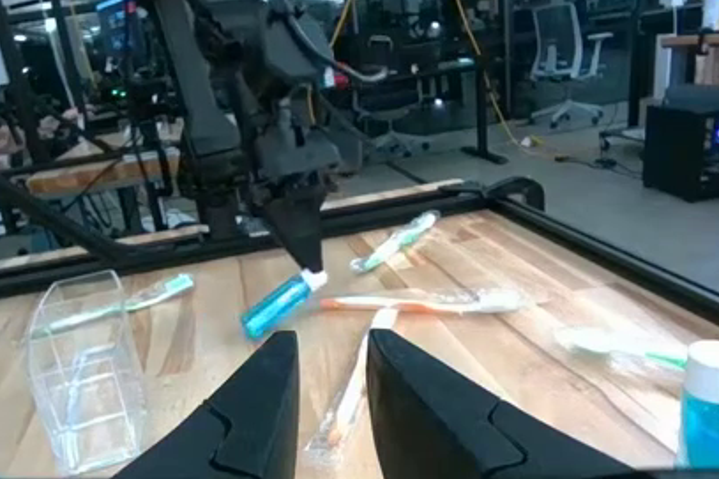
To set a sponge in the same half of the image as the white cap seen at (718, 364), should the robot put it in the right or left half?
right
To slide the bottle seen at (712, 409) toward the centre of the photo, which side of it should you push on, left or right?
right
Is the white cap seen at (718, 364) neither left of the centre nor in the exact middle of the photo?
yes
